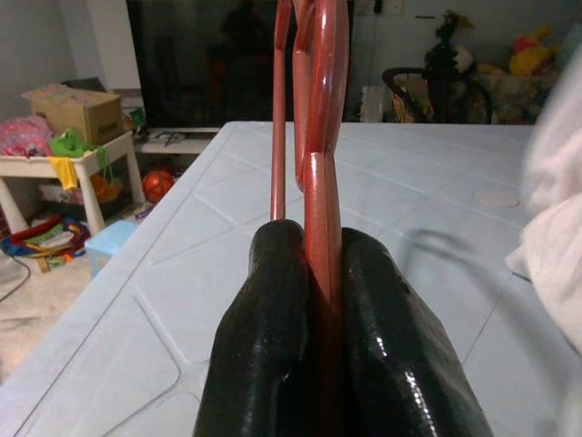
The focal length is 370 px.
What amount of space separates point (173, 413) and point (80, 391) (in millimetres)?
54

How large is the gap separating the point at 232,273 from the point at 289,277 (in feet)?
0.797

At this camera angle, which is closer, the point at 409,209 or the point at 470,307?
the point at 470,307

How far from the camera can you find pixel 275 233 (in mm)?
82

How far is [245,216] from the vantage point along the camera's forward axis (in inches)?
15.53

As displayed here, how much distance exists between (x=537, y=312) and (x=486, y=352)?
0.220 ft

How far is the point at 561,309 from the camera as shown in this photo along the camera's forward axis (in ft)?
0.733

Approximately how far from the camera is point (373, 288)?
0.065 m

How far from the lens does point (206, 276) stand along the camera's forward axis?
0.971 feet

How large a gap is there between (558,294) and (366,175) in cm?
31.7

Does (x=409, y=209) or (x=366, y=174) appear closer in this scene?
(x=409, y=209)

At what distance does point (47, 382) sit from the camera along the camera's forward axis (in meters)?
0.203

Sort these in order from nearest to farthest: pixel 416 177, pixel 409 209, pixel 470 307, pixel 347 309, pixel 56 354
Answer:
pixel 347 309
pixel 56 354
pixel 470 307
pixel 409 209
pixel 416 177

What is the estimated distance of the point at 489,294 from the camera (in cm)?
28.3

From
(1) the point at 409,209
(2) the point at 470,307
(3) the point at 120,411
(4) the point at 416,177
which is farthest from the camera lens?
(4) the point at 416,177

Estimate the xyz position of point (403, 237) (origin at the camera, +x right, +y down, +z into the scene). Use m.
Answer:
(0.104, 0.019, 0.360)

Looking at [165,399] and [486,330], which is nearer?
[165,399]

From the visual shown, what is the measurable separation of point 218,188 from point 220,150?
0.171 metres

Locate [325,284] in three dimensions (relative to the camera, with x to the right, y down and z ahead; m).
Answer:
(0.006, 0.013, 0.072)

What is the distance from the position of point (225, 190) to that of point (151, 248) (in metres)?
0.145

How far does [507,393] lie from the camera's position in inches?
7.99

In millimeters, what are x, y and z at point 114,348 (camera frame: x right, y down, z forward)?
(-112, 80, 226)

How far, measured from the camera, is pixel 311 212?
0.080 metres
